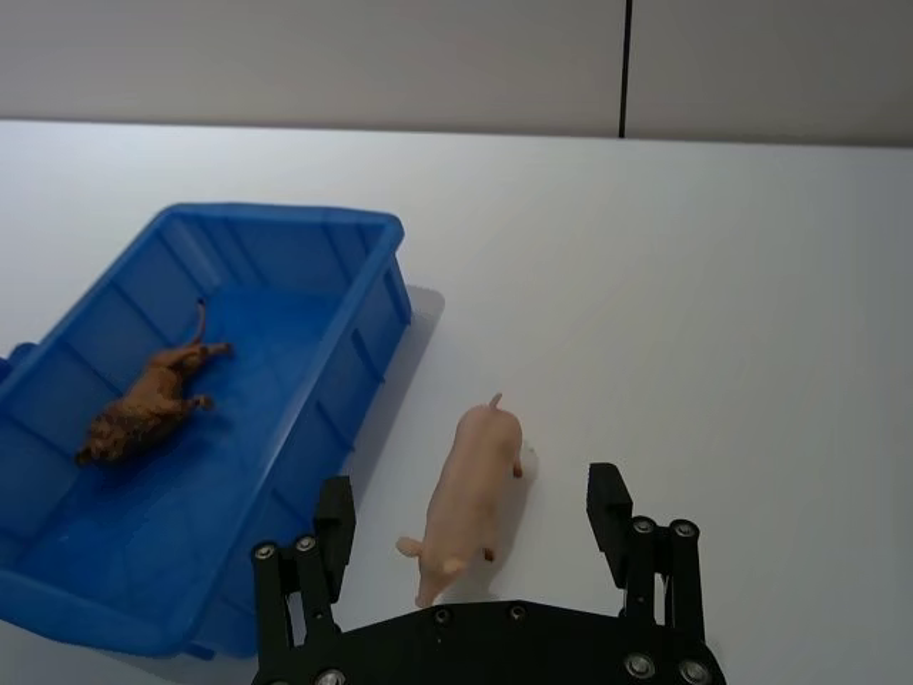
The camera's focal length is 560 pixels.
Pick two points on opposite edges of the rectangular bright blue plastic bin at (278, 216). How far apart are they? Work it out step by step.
Actual size ≈ 25.0 cm
Edges: (71, 644), (272, 206)
Apparent size = √((272 - 71)² + (644 - 206)²) = 482 px
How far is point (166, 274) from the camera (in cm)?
37.8
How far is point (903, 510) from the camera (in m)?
0.25
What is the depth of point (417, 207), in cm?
45.2
